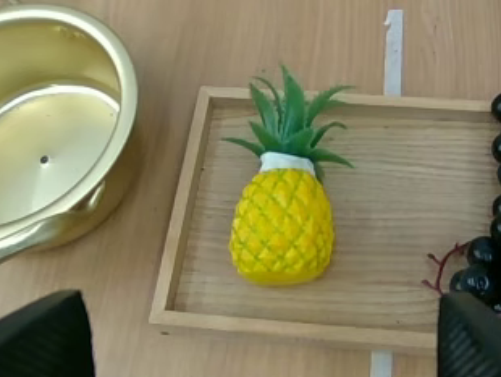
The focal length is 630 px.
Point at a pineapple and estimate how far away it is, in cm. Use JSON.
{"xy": [282, 243], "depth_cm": 32.9}
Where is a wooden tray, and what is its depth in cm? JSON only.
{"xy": [417, 191], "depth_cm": 40.0}
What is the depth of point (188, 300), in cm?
37.5
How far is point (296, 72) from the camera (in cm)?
45.7
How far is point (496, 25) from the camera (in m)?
0.466
